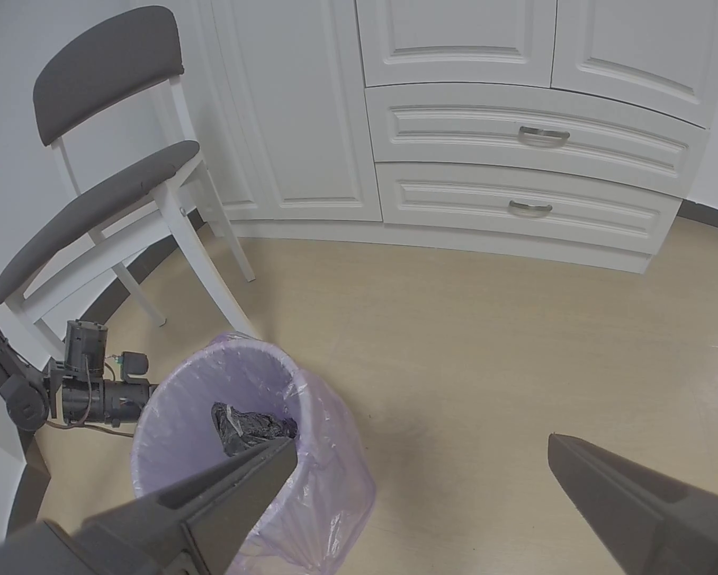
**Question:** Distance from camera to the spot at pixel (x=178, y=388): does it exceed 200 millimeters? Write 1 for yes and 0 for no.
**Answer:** 1

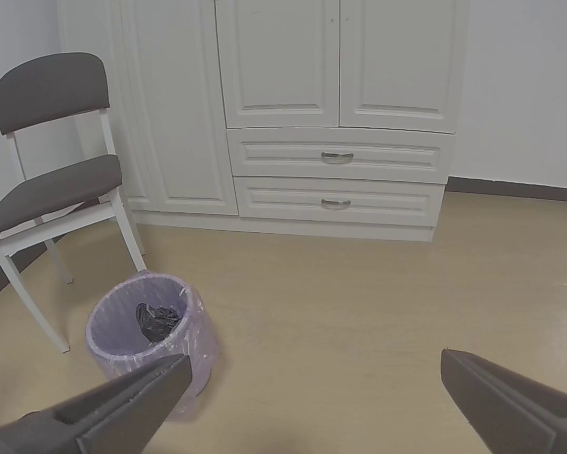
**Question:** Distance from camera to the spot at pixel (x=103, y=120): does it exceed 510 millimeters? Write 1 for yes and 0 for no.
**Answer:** 1

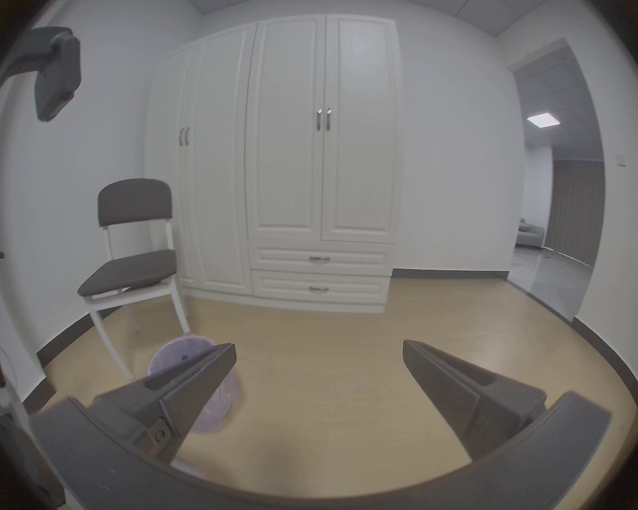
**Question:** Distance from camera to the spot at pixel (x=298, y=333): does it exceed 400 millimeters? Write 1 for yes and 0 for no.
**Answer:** 1

